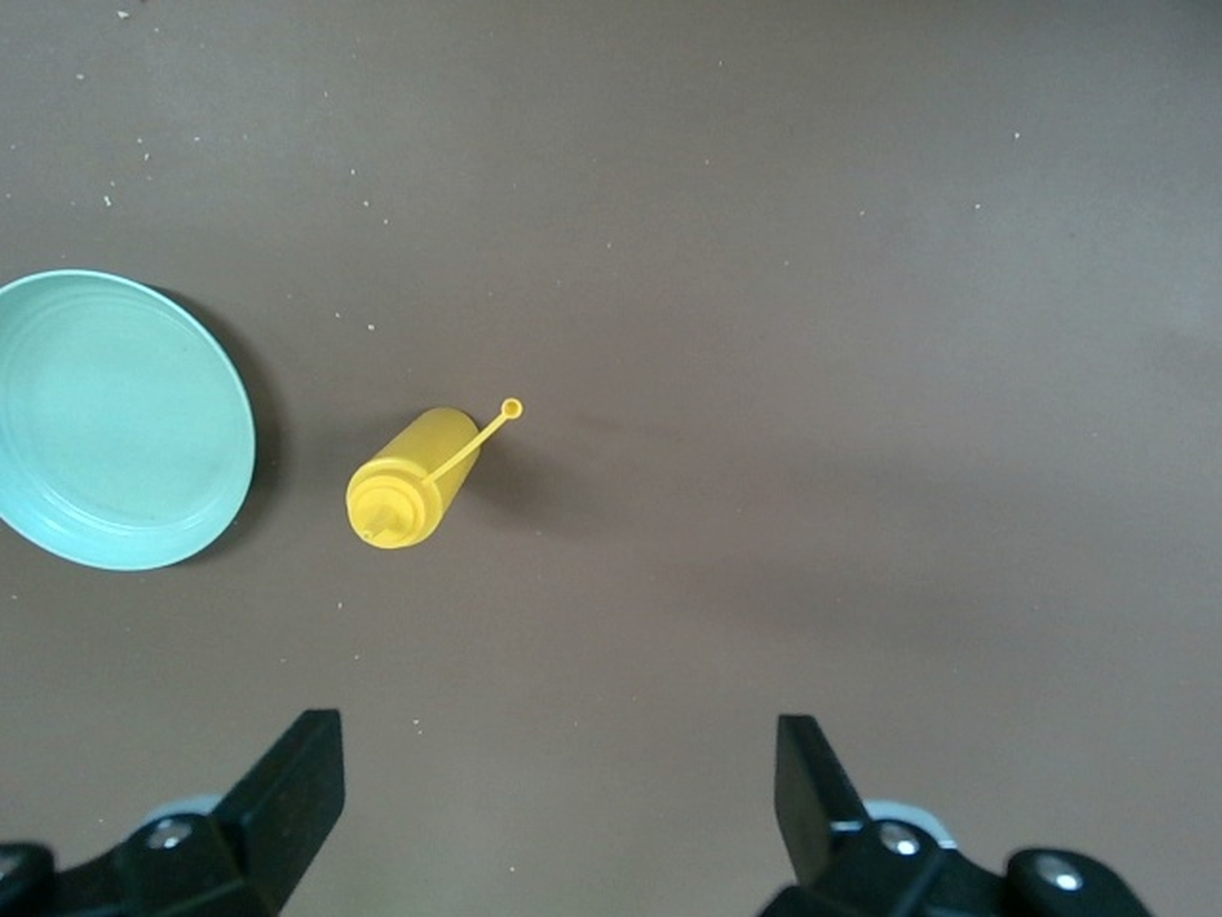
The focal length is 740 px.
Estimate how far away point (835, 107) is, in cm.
44.7
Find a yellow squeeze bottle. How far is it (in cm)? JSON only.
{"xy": [401, 495], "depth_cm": 35.6}
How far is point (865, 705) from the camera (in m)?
0.552
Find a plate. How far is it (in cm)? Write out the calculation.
Pixel: (125, 405)
Opposite edges: (127, 279), (127, 568)
Size in the image = 568 − 279 = 289 px
Physical size ≈ 19.5 cm
Depth = focal length × physical size / size in the image = 740 × 19.5 / 289 = 49.9 cm
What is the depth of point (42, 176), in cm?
46.0
